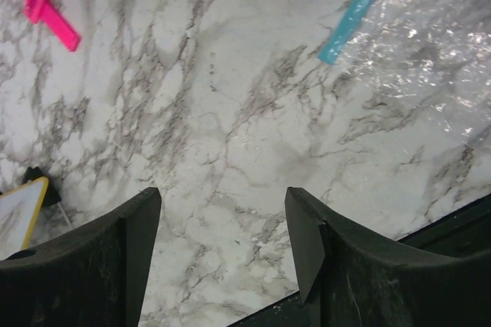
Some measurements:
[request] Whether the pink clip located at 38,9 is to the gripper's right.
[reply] No.
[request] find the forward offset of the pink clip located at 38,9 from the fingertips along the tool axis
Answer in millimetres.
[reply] 335 millimetres.
